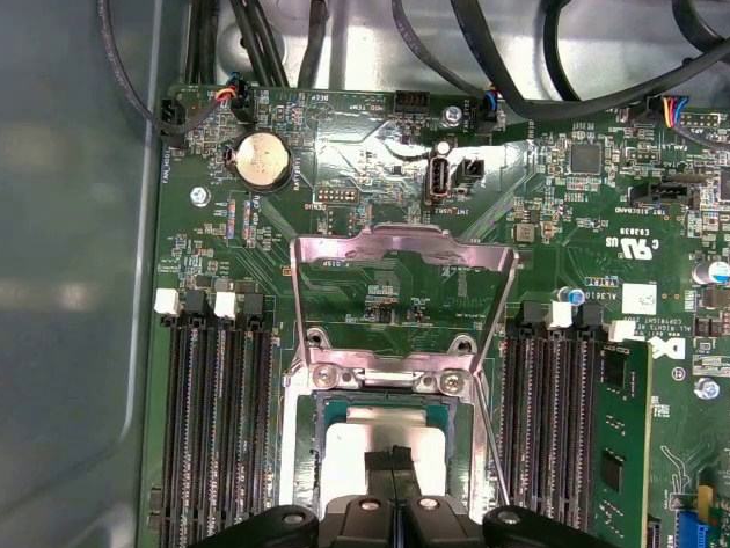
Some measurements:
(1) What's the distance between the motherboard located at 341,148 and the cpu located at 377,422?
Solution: approximately 10.3 centimetres
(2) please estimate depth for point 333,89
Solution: approximately 17.8 centimetres
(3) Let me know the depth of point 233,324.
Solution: approximately 16.4 centimetres
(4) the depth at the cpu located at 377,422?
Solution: approximately 16.4 centimetres
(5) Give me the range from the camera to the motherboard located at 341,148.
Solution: approximately 17.6 centimetres
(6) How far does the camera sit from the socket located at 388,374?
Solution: approximately 16.6 centimetres
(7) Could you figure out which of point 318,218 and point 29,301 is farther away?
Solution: point 318,218
